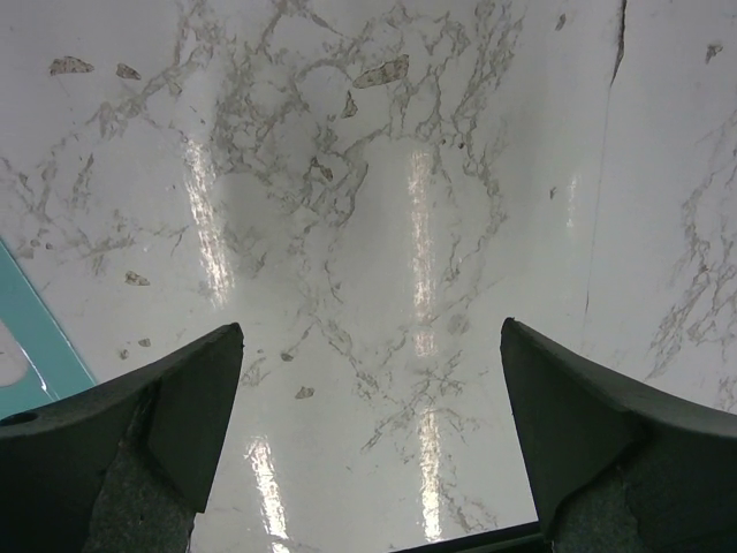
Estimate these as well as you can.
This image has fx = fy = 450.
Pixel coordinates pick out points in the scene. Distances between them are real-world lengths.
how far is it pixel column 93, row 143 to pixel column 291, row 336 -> 12.5 cm.
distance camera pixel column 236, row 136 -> 19.8 cm.
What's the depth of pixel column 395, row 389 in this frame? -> 25.9 cm.
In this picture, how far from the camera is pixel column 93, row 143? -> 18.9 cm.
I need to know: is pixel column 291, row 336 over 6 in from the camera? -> Yes.
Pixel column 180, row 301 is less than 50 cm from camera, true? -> Yes.
